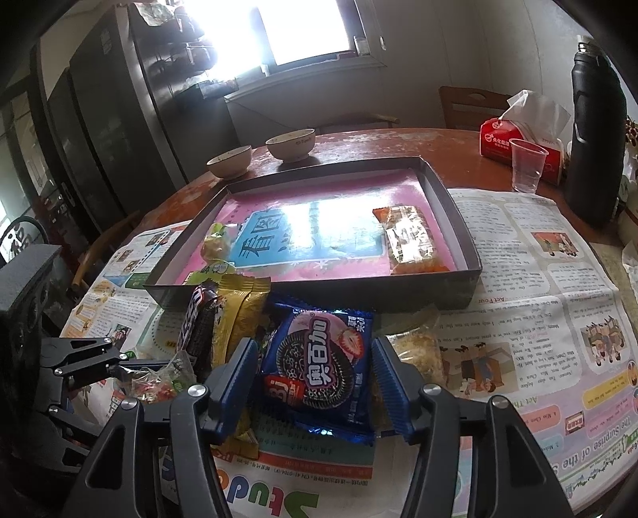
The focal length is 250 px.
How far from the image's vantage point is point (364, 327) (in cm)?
12.9

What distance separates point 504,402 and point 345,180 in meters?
0.323

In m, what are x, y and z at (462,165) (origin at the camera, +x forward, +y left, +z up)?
(0.342, -0.258, 0.200)

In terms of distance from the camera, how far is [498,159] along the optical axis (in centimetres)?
33.2

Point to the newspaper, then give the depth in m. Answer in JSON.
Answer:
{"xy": [518, 311], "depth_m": 0.140}

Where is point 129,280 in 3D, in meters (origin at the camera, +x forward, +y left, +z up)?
(0.303, 0.294, -0.003)

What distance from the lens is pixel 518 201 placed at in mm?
236

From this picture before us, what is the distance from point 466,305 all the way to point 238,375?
0.518ft

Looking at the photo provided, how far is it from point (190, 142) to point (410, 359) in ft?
3.880

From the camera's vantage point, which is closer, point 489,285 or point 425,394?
point 425,394

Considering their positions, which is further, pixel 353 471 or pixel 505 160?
pixel 505 160

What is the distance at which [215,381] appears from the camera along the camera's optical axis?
82mm

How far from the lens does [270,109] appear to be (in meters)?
1.128

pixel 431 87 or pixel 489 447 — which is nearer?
pixel 489 447

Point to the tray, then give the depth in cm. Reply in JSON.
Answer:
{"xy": [463, 223], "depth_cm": 16.9}

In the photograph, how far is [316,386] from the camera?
4.18 inches

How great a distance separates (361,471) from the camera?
102mm

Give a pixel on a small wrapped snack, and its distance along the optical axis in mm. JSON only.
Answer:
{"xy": [215, 245], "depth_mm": 233}

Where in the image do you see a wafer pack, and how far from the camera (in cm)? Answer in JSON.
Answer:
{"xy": [411, 239], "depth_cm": 17.3}

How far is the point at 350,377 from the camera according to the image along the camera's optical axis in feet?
0.359

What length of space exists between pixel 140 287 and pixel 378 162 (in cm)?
37.4
